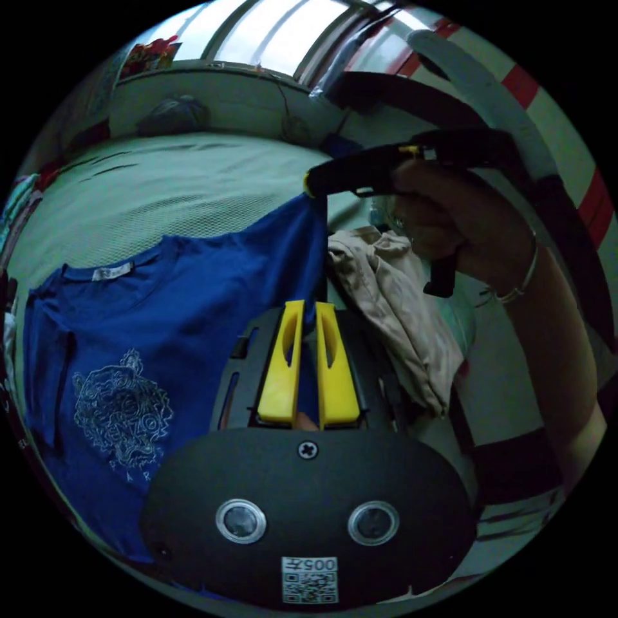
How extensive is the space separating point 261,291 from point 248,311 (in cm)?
4.5

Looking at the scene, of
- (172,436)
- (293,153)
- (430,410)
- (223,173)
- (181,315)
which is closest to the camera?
(172,436)

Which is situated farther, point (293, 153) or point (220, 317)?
point (293, 153)

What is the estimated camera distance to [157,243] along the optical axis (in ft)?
0.835

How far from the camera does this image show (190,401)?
0.613ft

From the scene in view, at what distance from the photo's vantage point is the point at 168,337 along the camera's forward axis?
198 mm

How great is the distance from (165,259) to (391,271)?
1.490 feet

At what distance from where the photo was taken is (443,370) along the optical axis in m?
0.336

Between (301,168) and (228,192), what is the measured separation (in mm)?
567

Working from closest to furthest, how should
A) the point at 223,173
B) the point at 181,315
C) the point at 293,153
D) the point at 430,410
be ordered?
the point at 181,315
the point at 430,410
the point at 223,173
the point at 293,153

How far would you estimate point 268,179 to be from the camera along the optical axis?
21.45 inches

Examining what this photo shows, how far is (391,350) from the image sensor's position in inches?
12.80

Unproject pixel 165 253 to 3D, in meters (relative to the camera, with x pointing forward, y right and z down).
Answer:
(0.254, -0.273, -0.113)

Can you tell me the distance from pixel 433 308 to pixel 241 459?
0.533m

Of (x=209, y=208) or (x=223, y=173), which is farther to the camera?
(x=223, y=173)

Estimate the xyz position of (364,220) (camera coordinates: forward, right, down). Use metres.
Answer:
(0.628, 0.200, -0.365)

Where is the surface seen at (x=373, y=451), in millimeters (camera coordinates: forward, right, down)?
(46, 20, 44)

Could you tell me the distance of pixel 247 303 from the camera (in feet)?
0.916

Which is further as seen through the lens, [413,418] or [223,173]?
[223,173]

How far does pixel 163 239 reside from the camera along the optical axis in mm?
260

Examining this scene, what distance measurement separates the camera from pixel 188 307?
22.9 centimetres

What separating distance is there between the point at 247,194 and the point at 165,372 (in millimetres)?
488

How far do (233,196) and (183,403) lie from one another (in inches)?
19.68
